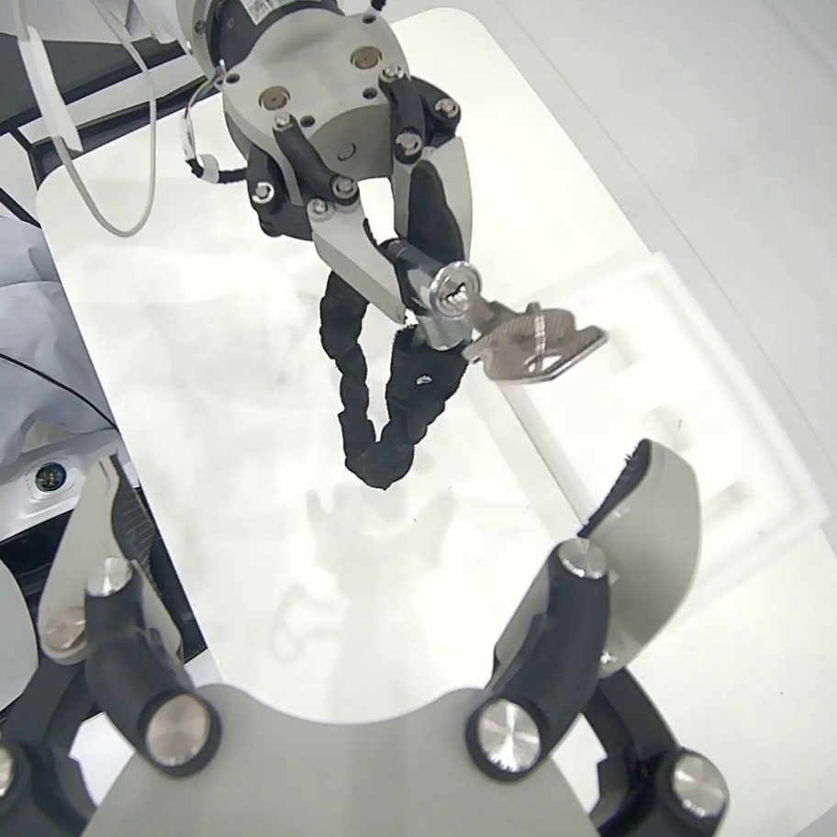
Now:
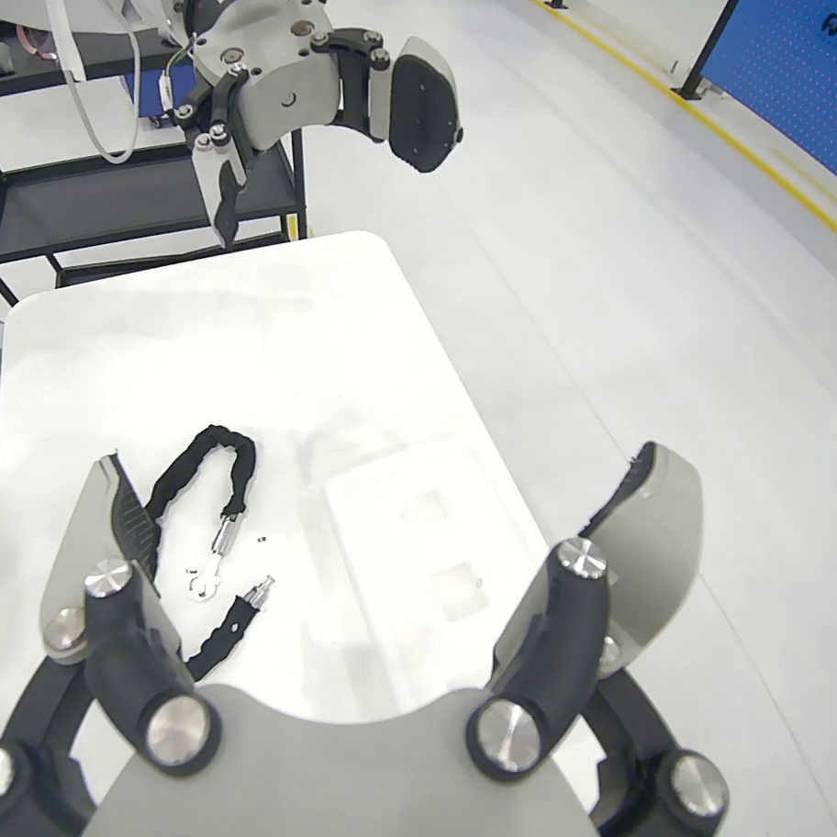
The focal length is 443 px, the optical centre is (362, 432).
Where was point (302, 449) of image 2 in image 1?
hidden
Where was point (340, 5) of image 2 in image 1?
out of view
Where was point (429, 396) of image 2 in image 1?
[574, 219]
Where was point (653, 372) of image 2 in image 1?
[732, 165]
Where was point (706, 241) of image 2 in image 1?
out of view
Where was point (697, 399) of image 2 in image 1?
[780, 193]
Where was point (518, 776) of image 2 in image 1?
on the gripper
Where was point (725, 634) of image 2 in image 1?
[808, 439]
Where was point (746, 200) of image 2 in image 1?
out of view
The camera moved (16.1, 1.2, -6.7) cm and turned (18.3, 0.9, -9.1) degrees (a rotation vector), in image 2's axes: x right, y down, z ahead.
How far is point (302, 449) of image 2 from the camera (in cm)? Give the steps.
In image 1: hidden, so can't triangulate
Depth by eye: about 55.1 cm
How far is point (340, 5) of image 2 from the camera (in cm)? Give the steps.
In image 1: out of view, so can't triangulate
Depth by eye: about 275.5 cm
